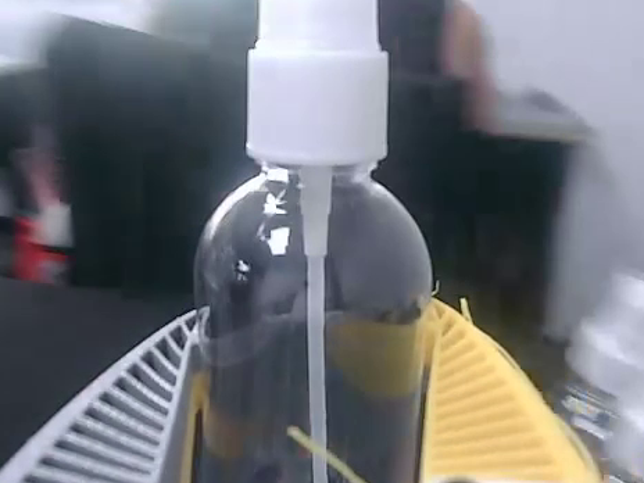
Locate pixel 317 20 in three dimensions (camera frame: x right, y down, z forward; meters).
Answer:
(-0.001, -0.034, 0.094)

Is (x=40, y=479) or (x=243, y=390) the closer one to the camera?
(x=40, y=479)

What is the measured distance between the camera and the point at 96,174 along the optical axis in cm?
66.4

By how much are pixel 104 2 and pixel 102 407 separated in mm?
2391

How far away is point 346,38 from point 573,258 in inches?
64.37

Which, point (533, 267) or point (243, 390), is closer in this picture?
point (243, 390)

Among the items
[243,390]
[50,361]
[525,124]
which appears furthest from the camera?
[525,124]

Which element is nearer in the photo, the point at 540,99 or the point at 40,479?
the point at 40,479

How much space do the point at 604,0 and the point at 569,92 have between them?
8.50 inches

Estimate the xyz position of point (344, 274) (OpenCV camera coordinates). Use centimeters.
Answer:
(0.4, 0.5, 10.1)

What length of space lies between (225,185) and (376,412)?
58.6cm

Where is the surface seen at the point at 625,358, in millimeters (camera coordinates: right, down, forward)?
(96, 37, 205)

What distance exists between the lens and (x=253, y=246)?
0.104 m

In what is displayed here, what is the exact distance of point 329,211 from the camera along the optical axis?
10.1 centimetres

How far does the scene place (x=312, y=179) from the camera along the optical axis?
0.330 feet

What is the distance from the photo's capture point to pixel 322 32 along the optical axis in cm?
9.4

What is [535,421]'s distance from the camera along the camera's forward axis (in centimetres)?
9.5

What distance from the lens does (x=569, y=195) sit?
157.3 centimetres

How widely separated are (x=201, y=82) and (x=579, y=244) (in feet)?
4.037

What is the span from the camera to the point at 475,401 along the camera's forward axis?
101 millimetres

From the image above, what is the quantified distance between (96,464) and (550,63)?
5.384 ft

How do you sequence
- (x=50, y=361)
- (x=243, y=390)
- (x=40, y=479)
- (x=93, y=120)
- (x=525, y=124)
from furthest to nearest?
(x=525, y=124)
(x=93, y=120)
(x=50, y=361)
(x=243, y=390)
(x=40, y=479)

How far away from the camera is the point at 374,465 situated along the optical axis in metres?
0.107
